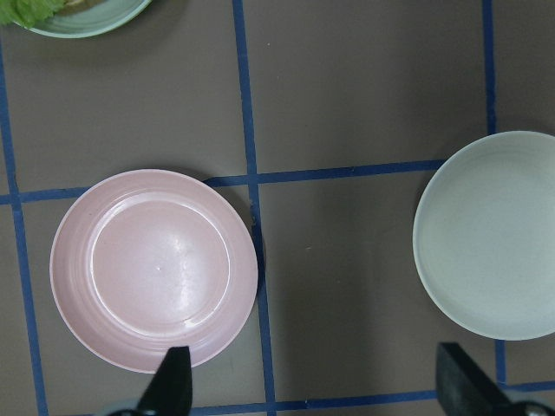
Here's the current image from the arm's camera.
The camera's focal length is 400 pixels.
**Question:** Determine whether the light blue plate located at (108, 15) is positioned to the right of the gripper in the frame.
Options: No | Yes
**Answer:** No

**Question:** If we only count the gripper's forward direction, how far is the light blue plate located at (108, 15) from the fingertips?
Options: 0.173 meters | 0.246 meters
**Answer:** 0.246 meters

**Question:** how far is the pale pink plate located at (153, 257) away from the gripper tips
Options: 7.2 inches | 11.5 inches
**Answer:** 11.5 inches

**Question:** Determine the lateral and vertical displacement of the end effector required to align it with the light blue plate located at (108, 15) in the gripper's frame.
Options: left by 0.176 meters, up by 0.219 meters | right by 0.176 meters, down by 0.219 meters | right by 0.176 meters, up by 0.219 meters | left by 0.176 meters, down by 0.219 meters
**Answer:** left by 0.176 meters, up by 0.219 meters

